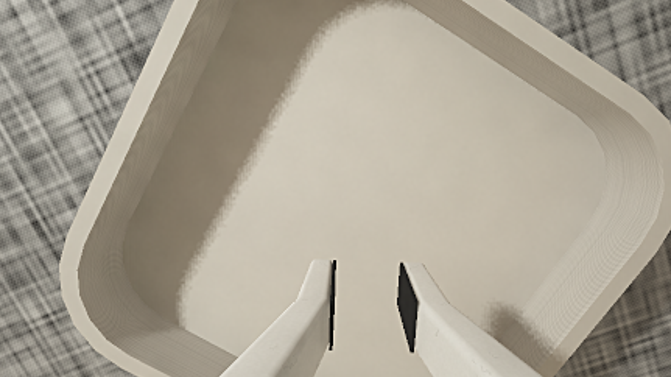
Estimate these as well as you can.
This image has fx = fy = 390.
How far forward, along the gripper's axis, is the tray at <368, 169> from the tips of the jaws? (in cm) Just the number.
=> 4.8
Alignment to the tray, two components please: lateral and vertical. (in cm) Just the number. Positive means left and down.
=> [-0.3, -3.4]
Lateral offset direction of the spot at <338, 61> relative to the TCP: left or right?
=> left
